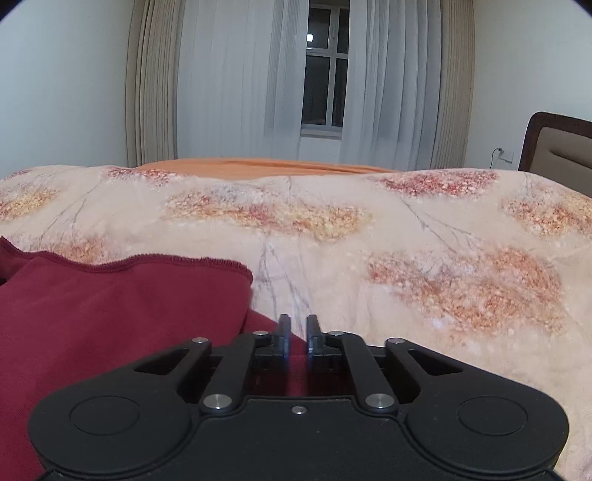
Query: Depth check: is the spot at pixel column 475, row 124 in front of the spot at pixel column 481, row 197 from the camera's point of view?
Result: no
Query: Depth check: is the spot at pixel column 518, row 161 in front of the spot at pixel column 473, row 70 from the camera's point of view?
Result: yes
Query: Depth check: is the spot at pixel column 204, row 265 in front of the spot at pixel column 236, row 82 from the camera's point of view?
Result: yes
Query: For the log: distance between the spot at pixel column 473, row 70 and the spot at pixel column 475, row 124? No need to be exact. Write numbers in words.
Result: fifty-seven centimetres
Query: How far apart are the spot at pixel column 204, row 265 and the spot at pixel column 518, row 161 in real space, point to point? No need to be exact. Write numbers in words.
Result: two hundred fourteen centimetres
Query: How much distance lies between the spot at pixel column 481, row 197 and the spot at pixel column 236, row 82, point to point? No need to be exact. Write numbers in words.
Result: two hundred twenty-six centimetres
